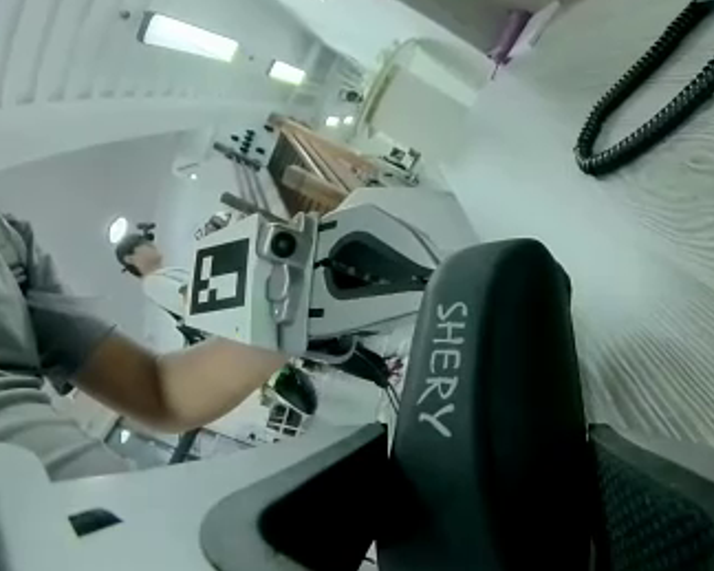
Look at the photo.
What distance separates the surface at (633, 417) from the camera? (Unit: cm) The surface at (633, 417) sits about 10.5 cm away.
How far from the camera would you say the surface at (602, 25) is? (Unit: cm) It's about 25.1 cm away.
The surface at (256, 164) or the surface at (477, 444): which one is farther away from the camera? The surface at (256, 164), I'd say.
Is the surface at (217, 250) further away from the camera than the surface at (494, 561)? Answer yes or no. yes
how far the surface at (633, 417) from the surface at (532, 197)
(Unit: cm) The distance is about 22.8 cm.
what is distance of the surface at (532, 197) to the camera
(Unit: cm) Looks like 27.4 cm.
